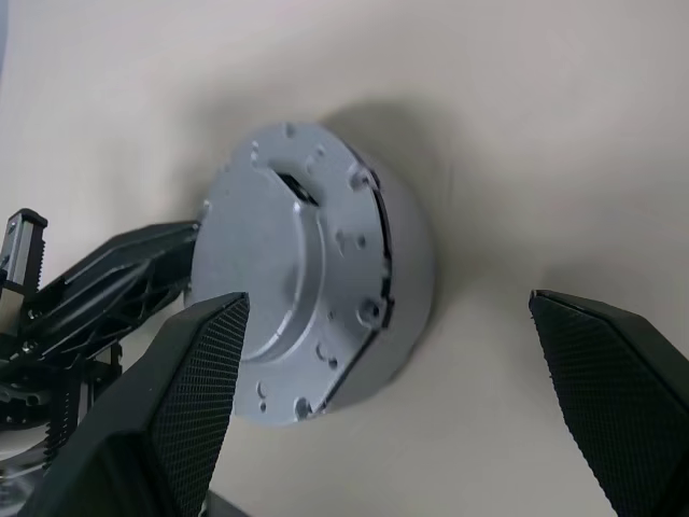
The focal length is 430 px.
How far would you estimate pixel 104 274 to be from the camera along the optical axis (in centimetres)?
13.7

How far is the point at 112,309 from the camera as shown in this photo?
0.14m

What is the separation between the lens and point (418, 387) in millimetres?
131

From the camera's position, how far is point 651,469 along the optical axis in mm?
62

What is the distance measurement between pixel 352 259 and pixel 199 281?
0.193ft

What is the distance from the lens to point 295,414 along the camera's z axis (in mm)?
114

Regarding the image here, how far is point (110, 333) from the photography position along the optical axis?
14.7 centimetres

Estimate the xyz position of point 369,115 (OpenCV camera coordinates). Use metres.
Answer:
(0.011, -0.050, 0.148)

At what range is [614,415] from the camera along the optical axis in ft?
0.23

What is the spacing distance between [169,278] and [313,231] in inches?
2.43

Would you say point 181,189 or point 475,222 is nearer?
point 475,222

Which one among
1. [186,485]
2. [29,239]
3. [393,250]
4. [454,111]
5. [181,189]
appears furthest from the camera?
[181,189]

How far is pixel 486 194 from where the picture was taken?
0.12m

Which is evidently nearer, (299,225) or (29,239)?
(299,225)

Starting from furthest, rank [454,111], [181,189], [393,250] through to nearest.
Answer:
[181,189], [454,111], [393,250]

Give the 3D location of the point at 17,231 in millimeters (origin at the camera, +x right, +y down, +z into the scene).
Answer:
(-128, -11, 168)

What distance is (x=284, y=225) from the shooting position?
114 mm

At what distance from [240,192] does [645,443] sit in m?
0.11

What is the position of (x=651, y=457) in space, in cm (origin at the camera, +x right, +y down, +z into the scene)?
(4.6, 2.9, 6.2)

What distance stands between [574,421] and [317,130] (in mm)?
91

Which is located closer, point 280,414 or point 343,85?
point 280,414

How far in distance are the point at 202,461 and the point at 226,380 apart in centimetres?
1.8
